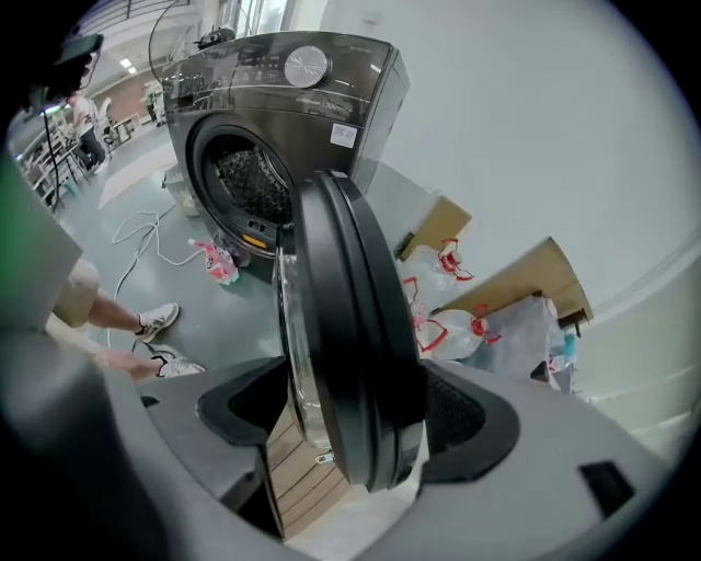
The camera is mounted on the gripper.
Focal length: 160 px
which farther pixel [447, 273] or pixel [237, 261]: Pixel [237, 261]
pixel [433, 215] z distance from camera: 84.9 cm
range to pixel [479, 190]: 63.1 cm
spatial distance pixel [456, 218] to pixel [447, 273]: 38.3 cm
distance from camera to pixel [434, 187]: 76.2 cm
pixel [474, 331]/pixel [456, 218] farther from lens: Pixel [456, 218]
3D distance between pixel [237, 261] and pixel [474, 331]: 117.2 cm
